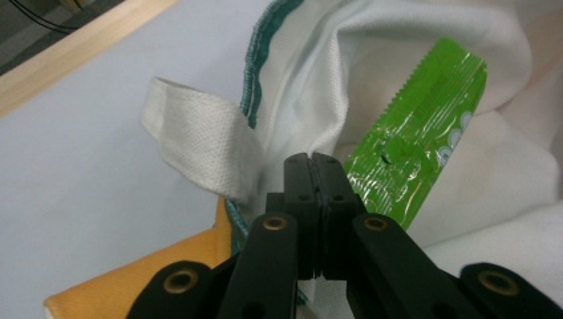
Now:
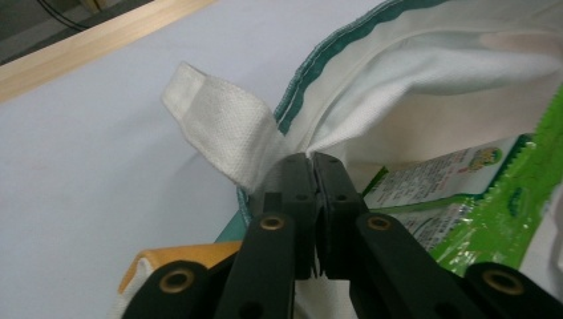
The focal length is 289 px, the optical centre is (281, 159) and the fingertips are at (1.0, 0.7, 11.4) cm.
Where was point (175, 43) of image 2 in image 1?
[151, 44]
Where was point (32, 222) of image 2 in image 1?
[33, 239]
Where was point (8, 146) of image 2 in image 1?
[2, 168]
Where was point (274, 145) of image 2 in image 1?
[247, 144]
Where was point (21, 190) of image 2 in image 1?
[19, 209]
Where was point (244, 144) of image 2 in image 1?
[223, 152]
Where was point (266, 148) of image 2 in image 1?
[242, 149]
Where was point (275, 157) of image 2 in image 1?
[251, 156]
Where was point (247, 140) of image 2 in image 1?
[225, 147]
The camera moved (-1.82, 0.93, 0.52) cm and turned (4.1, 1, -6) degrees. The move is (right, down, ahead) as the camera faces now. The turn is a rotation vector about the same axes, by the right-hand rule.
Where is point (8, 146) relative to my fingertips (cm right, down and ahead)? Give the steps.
Same point in image 1: (2, 168)
Lens distortion: small
Corrected for the turn = (2, 168) rotated by (-4.1, -1, 6) degrees = (-9, 159)
Parallax in x = -9 - 8 = -17 px
Pixels from centre = -9 - 281 = -290 px
Depth = (focal length * move right - pixels from centre * move ahead) / parallax = (289 * (-1.82) - (-290) * 0.52) / (-17) = (-525.98 - (-150.8)) / (-17) = -375.18 / (-17) = 22.1 cm
Right of the camera ~ -21.1 cm
Down from the camera ~ -1.0 cm
From the fingertips = (right, down, depth) - fingertips = (-21.1, -1.0, 22.1) - (1.0, 0.7, 11.4) = (-22.1, -1.7, 10.7) cm
Between the fingers? no
